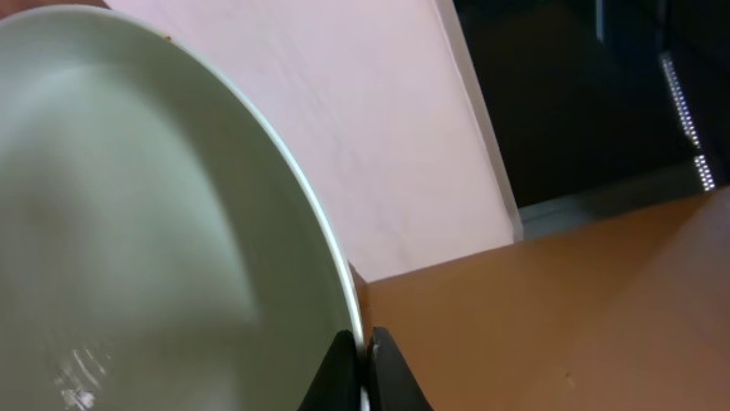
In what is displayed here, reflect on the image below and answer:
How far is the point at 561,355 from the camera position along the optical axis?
728 mm

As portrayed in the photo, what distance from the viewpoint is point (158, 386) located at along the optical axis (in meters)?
0.139

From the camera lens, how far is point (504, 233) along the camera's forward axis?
90.2cm

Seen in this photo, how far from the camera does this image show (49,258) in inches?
5.58

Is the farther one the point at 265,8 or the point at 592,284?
the point at 592,284

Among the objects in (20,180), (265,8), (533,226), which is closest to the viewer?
(20,180)

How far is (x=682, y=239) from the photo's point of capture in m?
0.781

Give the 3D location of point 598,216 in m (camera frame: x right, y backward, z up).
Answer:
(0.505, -0.893, -0.025)

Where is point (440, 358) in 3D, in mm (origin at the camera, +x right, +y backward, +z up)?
(151, -817, -308)

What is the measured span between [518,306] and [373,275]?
0.331 m

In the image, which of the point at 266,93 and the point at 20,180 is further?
the point at 266,93

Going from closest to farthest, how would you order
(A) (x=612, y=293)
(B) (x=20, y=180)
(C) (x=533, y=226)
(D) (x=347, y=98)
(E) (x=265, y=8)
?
(B) (x=20, y=180) < (E) (x=265, y=8) < (D) (x=347, y=98) < (A) (x=612, y=293) < (C) (x=533, y=226)

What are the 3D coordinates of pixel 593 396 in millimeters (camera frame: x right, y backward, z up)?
(374, -668, -313)

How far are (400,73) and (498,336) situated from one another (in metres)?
0.530

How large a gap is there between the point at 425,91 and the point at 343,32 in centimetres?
15.7

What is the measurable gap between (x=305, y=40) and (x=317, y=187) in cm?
27.8

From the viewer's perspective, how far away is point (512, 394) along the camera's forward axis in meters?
0.721

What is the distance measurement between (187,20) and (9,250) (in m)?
0.461

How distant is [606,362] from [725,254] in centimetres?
29.6

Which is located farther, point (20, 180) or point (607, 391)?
point (607, 391)

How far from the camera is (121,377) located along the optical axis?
0.142m

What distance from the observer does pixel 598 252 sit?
82.5 cm

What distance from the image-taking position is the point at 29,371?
144mm
